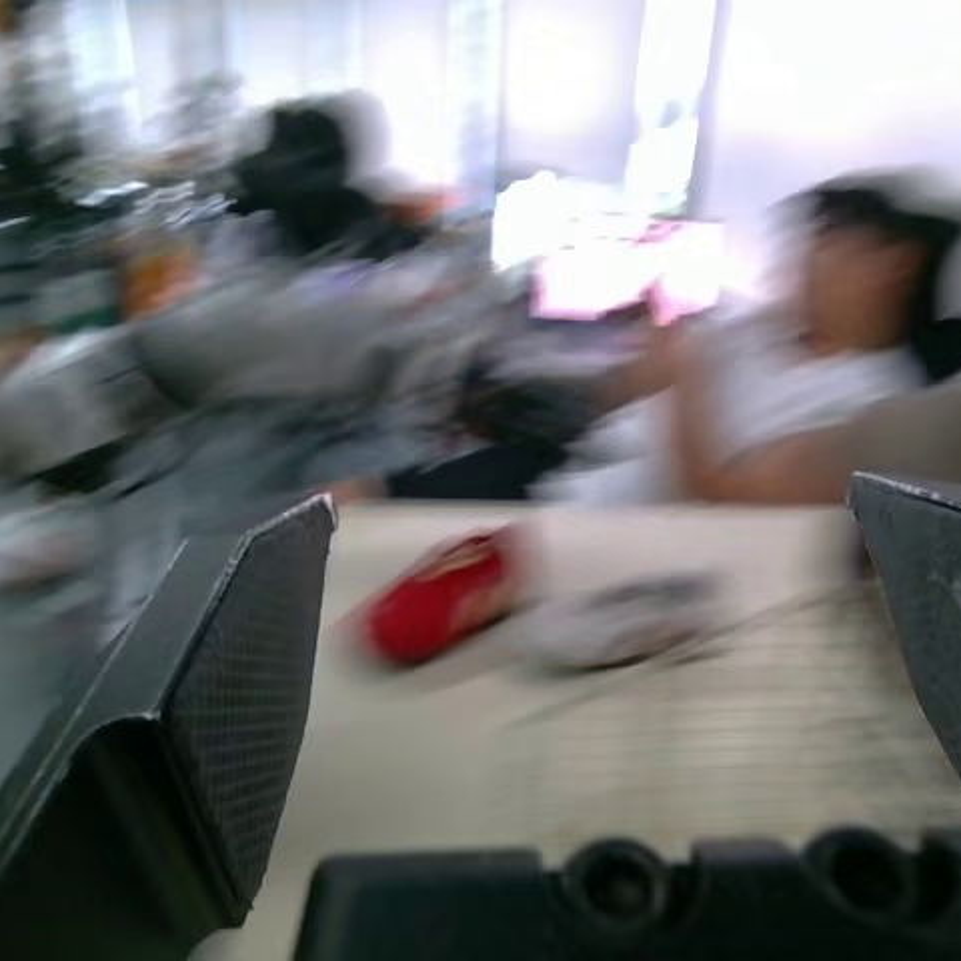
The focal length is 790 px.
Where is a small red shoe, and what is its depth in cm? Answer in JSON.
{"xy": [459, 589], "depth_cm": 57.0}
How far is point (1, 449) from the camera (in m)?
0.402
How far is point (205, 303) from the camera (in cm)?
43.3
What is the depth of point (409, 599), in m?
0.557
